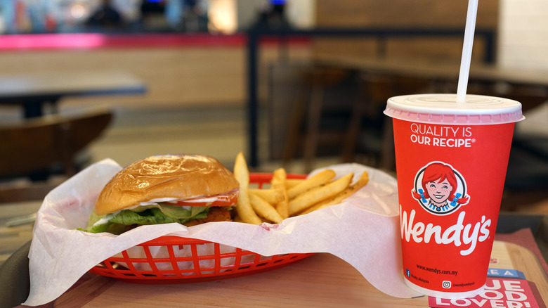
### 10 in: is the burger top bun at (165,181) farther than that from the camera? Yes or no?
yes

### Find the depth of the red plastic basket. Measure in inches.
22.0 in

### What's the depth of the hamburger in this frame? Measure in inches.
22.8 in

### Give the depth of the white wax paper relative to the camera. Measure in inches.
22.4 in

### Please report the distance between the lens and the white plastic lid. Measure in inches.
20.8 in

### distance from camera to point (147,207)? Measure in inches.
23.3 in

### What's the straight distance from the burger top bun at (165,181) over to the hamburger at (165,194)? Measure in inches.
0.4 in

